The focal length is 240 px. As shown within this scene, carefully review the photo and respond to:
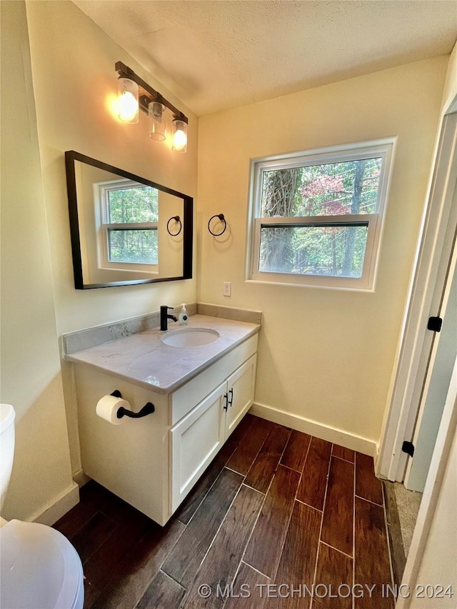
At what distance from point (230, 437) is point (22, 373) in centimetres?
136

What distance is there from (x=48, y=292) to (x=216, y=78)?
1528 mm

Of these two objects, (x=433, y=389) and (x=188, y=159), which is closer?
(x=433, y=389)

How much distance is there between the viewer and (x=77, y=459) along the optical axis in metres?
1.32

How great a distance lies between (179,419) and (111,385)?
352 millimetres

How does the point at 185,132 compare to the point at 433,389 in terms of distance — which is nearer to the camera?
the point at 433,389

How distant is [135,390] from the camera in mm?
1039

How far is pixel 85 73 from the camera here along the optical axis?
1.12m

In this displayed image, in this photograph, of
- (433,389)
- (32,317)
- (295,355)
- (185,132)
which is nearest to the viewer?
(32,317)

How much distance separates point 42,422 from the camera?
1092 millimetres

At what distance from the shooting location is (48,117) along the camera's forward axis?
101 centimetres

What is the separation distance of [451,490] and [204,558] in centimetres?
103

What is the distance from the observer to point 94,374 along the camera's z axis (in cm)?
115

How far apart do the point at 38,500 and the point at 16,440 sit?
0.35m

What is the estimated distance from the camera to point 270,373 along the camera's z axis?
190 cm

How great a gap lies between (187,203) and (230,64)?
809 mm

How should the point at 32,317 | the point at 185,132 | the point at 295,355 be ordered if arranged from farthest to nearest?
the point at 295,355
the point at 185,132
the point at 32,317

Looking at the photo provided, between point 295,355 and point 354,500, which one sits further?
point 295,355

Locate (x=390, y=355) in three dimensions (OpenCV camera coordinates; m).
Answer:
(1.01, 0.32, 1.50)

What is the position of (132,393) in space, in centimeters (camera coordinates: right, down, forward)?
(-42, 39, 105)

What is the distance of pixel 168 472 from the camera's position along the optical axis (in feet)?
3.46

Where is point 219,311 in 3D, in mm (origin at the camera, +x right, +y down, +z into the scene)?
(-75, 60, 2000)

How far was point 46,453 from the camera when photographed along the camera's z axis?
1.12 metres
